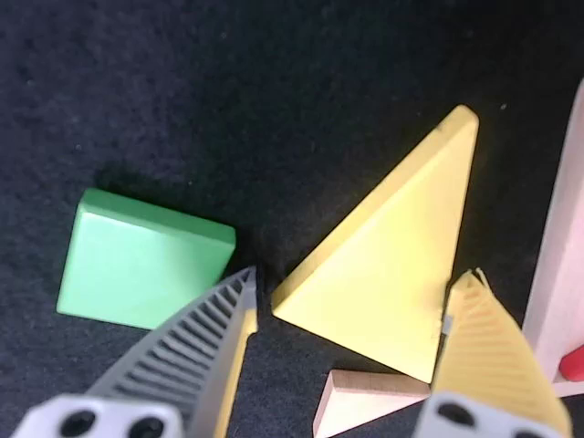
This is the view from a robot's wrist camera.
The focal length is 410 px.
In the real scene, the point at <490, 256> and the point at <295, 381> are separated by 3 inches, point to point.
Measured from the camera, the point at <480, 219> is 4 inches away.
Between the point at <295, 381> and the point at <327, 34>, the nearer to the camera turns out to be the point at <327, 34>.
Seen from the camera, the point at <490, 256> lies at a depth of 5 inches.
